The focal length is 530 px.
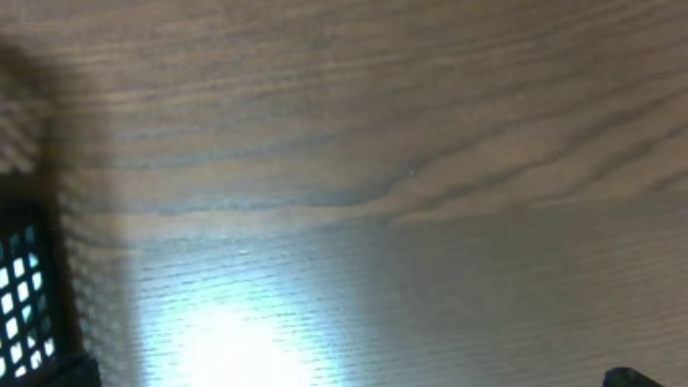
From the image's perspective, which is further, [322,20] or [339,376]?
[339,376]

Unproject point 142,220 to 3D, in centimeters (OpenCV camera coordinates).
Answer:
(-11.1, 1.5, 29.0)

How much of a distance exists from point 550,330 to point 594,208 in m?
0.075

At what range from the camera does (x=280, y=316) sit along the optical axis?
0.301 metres

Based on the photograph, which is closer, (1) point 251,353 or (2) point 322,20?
(2) point 322,20

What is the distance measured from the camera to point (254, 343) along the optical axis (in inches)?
11.97

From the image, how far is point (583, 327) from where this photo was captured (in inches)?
12.02

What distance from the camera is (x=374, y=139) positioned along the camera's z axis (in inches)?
11.15

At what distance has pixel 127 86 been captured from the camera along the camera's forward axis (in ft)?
0.908

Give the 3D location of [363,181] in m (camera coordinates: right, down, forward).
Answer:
(0.011, -0.006, 0.287)

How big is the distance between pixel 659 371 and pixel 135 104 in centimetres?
33.8

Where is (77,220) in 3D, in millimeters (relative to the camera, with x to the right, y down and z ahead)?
(-147, 15, 289)

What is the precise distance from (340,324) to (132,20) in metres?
0.198

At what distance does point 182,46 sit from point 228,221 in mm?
95

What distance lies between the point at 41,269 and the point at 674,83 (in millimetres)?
350

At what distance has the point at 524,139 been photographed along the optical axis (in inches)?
11.19

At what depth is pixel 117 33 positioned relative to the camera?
272 millimetres

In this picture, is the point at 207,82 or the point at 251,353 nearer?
the point at 207,82

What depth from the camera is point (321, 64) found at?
0.905ft

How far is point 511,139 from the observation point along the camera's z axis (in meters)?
0.284

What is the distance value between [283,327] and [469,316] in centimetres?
10.7
